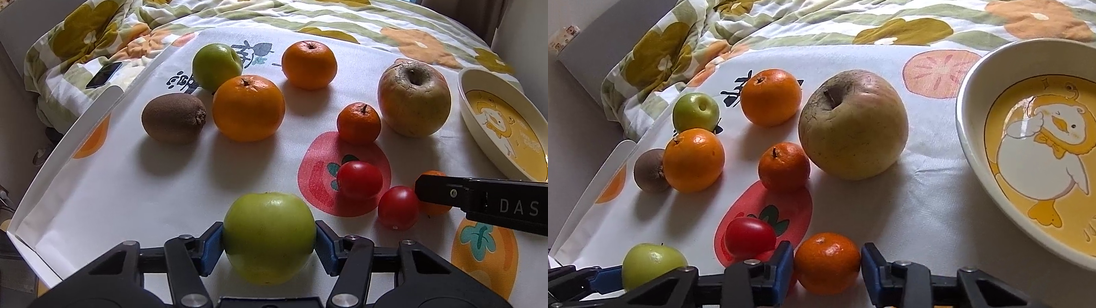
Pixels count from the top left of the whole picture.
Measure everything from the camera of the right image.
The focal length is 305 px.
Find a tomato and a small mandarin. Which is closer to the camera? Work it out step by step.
Tomato: at (750, 236), depth ≈ 19.0 cm
Small mandarin: at (828, 264), depth ≈ 13.4 cm
Comparison: 13.4 < 19.0
Closer to the camera: small mandarin
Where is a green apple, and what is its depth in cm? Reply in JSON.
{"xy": [652, 266], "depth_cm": 17.3}
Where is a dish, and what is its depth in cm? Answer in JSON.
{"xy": [975, 156], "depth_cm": 15.2}
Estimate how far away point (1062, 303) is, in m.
0.114
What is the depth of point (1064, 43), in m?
0.175
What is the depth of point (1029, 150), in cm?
16.8
